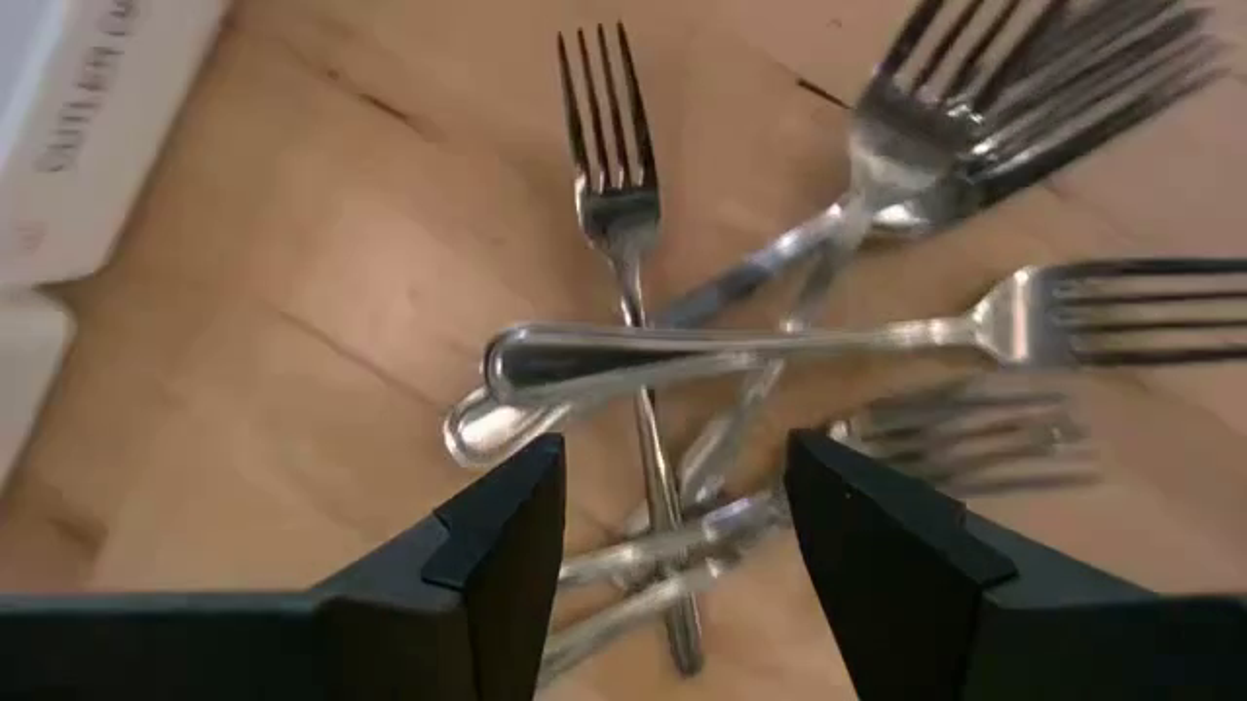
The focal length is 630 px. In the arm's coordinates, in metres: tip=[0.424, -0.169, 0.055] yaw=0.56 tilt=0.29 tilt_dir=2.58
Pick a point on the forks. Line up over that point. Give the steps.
Forks: pixel (782, 351)
Going straight down, the gripper lands at: (691, 399)
Error right in the image ≈ 0.022 m
Error up in the image ≈ 0.014 m
Image right, in the arm's axes = (cos(yaw), sin(yaw)) = (cos(0.56), sin(0.56)) = (0.847, 0.531)
Image up, in the arm's axes = (-sin(yaw), cos(yaw)) = (-0.531, 0.847)
Move = error right × image right + error up × image up = 0.022 × (0.847, 0.531) + 0.014 × (-0.531, 0.847) = (0.011, 0.024) m
Target = tip + move = (0.424, -0.169) + (0.011, 0.024) = (0.435, -0.145) m
Distance to move = √(0.011² + 0.024²) = 0.026 m
Lined up before moving (within 0.02 m)? 0.026 ≥ 0.02, so no
